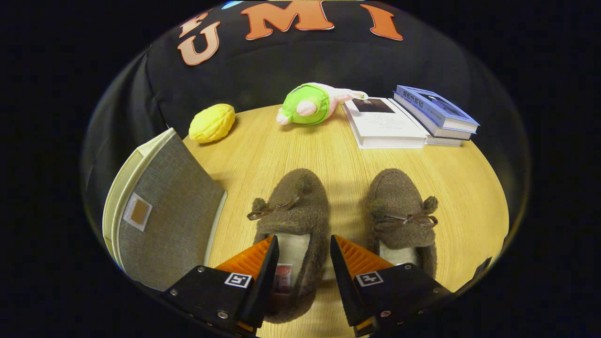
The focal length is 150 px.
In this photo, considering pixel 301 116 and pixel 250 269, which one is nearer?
pixel 250 269

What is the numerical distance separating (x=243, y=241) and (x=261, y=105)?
654mm

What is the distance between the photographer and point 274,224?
0.143 m

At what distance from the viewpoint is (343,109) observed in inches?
16.13

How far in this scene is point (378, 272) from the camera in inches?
2.53

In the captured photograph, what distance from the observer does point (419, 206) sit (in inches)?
5.11

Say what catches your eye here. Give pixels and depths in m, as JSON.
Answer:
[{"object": "wooden tabletop", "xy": [263, 150], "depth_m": 0.355}]

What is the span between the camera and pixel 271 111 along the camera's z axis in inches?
20.02

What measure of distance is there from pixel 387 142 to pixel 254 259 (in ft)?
1.036

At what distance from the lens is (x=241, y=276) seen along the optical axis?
2.51 inches

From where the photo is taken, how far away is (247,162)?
1.095 feet

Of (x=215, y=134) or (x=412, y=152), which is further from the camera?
(x=215, y=134)

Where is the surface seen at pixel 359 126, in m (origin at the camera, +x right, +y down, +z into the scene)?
(0.117, -0.120, 0.300)

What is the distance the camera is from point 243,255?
97 millimetres

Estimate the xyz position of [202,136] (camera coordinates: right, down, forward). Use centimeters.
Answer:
(-30.6, -13.0, 37.2)

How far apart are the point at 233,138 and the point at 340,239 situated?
0.443m

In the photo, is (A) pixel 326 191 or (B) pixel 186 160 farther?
(A) pixel 326 191

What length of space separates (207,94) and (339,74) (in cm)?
63.6
